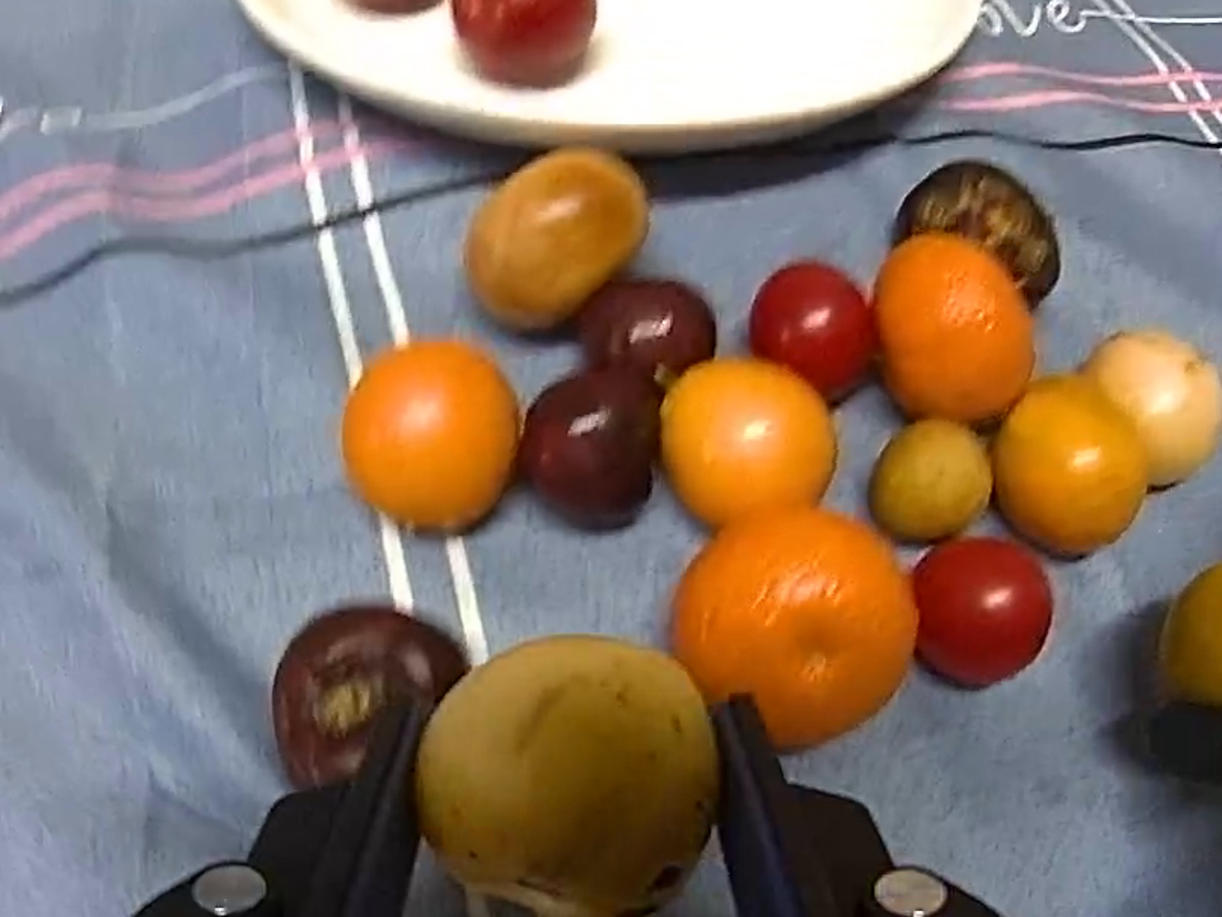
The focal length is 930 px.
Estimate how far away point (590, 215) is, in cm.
19.8
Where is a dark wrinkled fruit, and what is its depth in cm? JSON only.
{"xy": [351, 663], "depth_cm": 16.9}
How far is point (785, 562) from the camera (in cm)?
15.8
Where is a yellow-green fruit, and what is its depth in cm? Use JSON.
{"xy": [569, 758], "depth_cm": 9.8}
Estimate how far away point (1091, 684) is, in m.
0.182
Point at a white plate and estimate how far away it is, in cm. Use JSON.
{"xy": [704, 55], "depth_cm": 26.5}
